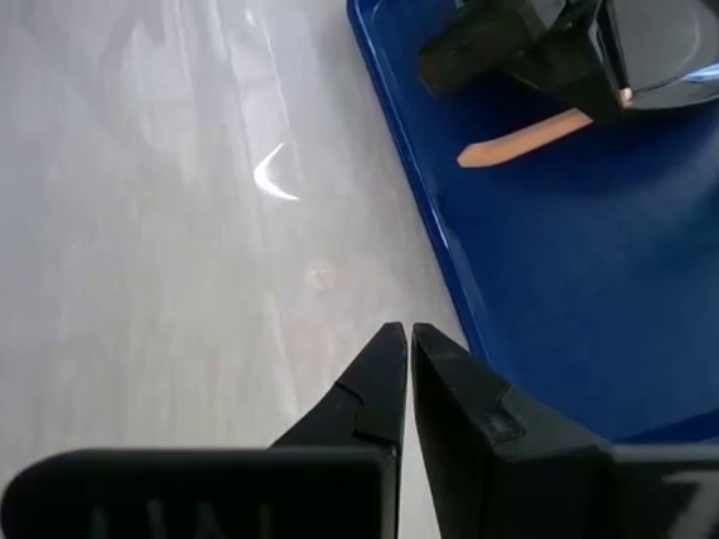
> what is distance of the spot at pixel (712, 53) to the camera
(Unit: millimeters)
372 mm
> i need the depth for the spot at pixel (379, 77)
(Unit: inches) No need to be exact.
15 in
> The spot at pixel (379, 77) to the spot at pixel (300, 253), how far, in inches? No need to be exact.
6 in
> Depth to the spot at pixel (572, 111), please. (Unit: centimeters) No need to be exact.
29 cm
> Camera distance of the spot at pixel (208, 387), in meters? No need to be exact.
0.31 m
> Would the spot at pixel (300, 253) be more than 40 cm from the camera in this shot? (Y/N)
N
